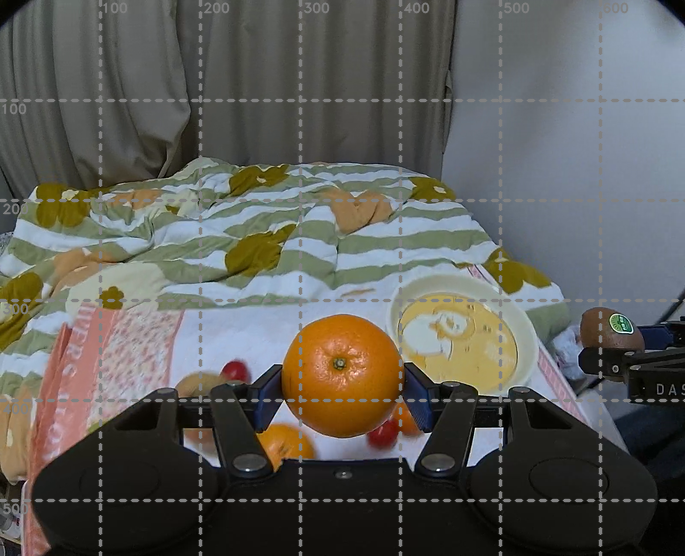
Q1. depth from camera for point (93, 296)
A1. 0.589 metres.

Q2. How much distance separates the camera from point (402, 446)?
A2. 0.287 metres.

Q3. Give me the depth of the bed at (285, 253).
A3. 0.711 metres.

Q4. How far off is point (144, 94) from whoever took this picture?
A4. 0.840 metres.

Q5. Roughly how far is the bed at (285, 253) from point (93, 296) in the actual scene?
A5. 0.488 metres.

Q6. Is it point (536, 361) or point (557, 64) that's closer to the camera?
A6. Point (536, 361).

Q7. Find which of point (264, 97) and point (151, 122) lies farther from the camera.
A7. Point (264, 97).

